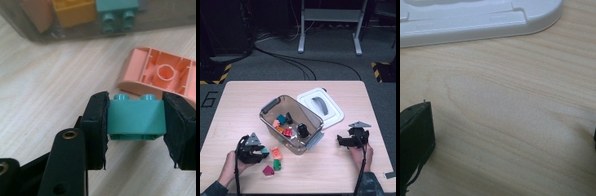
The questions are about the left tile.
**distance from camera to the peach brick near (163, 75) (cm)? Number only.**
12.9

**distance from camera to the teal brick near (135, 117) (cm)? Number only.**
8.9

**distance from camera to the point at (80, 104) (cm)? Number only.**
14.4

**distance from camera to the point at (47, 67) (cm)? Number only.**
15.9

